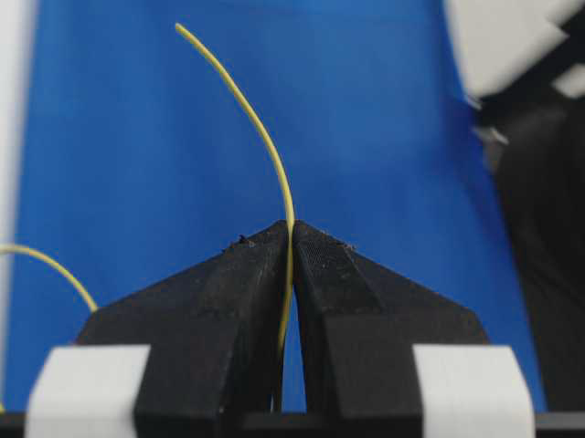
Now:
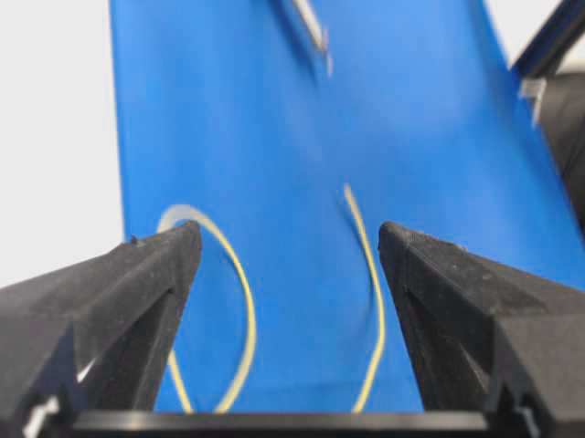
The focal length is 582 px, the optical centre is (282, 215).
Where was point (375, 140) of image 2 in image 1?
[326, 172]
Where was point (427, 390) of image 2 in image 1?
on the gripper
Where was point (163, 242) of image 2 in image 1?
on the gripper
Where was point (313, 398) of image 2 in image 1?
out of view
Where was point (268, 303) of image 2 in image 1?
hidden
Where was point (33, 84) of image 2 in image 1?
out of view
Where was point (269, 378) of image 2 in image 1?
out of view
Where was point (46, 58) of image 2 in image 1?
out of view
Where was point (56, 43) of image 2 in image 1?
out of view
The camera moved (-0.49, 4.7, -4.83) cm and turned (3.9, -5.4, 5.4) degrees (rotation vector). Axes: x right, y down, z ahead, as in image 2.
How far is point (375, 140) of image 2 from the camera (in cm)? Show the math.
Same point in image 1: (326, 172)
Lens distortion: small
Without the rotation = (326, 172) rotated by (-3.9, 5.4, -5.4) degrees = (379, 205)
Parallax in y = 205 − 140 = 65 px
Pixels from centre = 205 − 215 = -10 px
Depth = (focal length × move down − pixels from centre × move ahead) / parallax = (582 × 4.7 − (-10) × (-4.83)) / 65 = (2735.4 − 48.3) / 65 = 2687.1 / 65 = 41.3 cm
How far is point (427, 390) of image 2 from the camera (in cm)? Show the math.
Same point in image 1: it moves with the camera, so can't triangulate
Depth ≈ 12.5 cm
